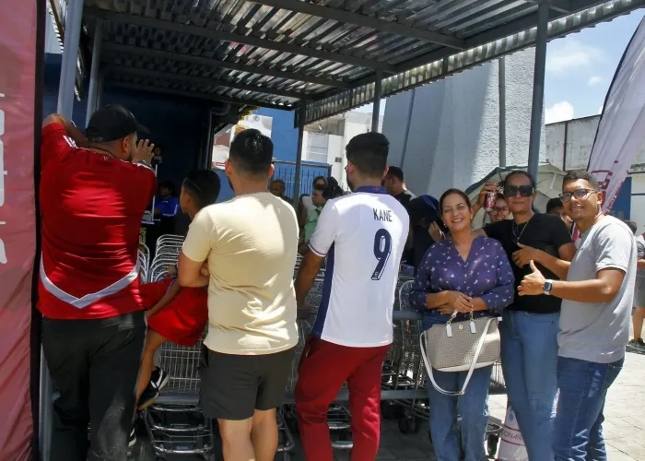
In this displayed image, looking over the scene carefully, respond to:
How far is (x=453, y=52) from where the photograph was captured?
664cm

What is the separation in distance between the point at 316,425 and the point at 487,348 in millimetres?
1118

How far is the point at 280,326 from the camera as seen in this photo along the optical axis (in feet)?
9.00

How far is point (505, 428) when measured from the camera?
3967 millimetres

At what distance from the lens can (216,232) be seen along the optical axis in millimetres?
2535

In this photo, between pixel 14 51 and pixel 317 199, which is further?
pixel 317 199

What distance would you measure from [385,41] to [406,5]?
1105mm

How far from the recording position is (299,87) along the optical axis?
9422 millimetres

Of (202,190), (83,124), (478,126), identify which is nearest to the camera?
(202,190)

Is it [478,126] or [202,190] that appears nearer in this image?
[202,190]

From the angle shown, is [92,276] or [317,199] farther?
[317,199]

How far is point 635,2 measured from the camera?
4.79 meters

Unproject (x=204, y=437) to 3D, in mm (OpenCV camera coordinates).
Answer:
(-883, 1543, 4062)

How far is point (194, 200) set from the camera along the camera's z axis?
10.6ft

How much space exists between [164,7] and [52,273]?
4.26m

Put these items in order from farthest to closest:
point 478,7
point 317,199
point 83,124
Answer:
point 83,124 > point 317,199 > point 478,7

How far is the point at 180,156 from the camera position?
12219 millimetres

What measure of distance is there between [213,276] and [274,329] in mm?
399

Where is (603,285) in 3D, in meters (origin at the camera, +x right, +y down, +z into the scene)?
(1.54, 0.30, 2.98)

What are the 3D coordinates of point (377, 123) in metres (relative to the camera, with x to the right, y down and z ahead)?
(0.80, -1.56, 7.91)

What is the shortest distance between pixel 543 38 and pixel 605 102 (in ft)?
2.84

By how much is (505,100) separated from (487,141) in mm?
979

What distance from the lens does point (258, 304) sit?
2.65m
